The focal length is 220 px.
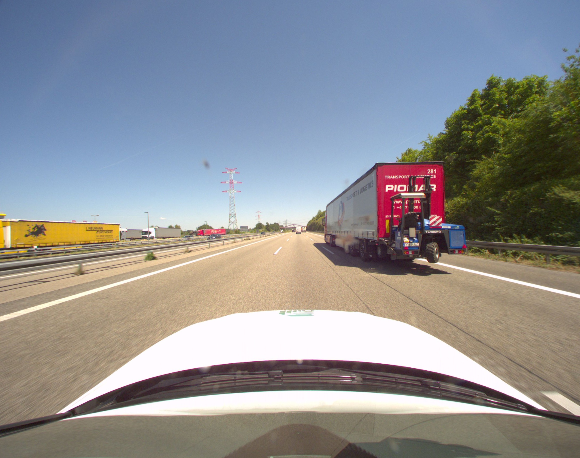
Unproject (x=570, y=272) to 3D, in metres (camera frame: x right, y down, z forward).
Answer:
(8.92, 1.43, 7.00)

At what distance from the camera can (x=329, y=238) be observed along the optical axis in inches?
822

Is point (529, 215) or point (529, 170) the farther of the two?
point (529, 170)

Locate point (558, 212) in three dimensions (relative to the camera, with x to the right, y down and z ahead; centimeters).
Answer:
(1274, -71, 1044)

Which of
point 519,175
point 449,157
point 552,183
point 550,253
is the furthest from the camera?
point 519,175

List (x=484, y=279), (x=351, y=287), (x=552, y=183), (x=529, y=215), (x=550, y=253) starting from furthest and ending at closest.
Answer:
(x=529, y=215)
(x=552, y=183)
(x=550, y=253)
(x=484, y=279)
(x=351, y=287)

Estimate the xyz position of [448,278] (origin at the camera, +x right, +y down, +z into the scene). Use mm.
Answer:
(4682, 1509, 6599)

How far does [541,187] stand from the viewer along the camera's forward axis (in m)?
11.5

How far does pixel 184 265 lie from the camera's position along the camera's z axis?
9.80 metres

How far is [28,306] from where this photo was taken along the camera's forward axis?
458 cm

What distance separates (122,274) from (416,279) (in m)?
10.0

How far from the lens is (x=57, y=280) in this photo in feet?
23.6

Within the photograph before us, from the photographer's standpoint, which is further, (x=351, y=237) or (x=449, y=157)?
(x=351, y=237)

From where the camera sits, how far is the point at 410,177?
23.6 feet

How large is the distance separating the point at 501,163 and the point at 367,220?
1251 centimetres

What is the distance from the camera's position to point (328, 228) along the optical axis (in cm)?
2102

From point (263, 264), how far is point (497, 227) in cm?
1487

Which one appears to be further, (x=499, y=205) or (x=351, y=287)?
(x=499, y=205)

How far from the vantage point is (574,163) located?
11757mm

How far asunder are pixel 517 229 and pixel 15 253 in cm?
3937

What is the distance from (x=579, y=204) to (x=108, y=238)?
158 feet

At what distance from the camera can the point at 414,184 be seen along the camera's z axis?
7.21 metres

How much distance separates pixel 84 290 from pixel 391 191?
9.25 meters
